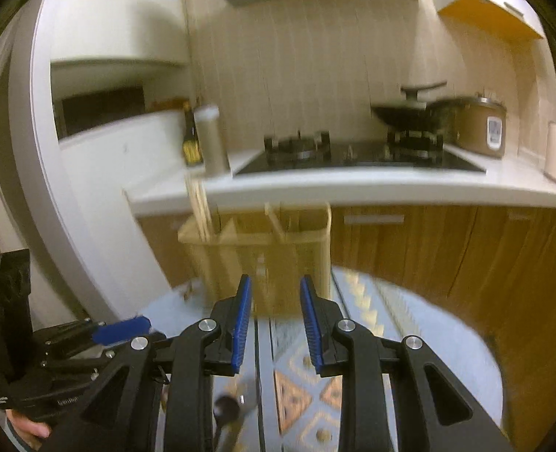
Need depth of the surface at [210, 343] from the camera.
0.070 m
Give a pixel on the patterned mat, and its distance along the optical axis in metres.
[355, 302], 0.310 m
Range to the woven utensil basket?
0.261 m
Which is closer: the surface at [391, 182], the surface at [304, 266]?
the surface at [304, 266]
